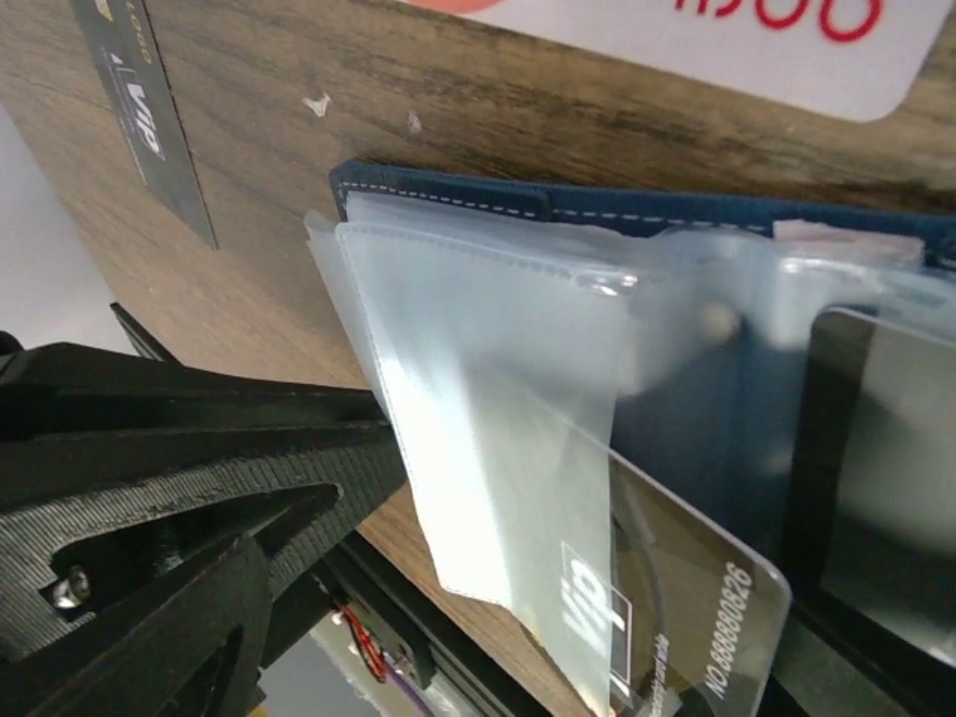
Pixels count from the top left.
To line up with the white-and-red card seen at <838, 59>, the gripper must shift right.
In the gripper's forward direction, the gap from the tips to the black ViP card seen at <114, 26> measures 11.3 centimeters.
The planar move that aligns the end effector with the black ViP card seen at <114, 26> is 10.5 centimeters to the left and 8.8 centimeters up.
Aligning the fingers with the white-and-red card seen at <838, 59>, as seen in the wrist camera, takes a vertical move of 7.4 centimeters up.
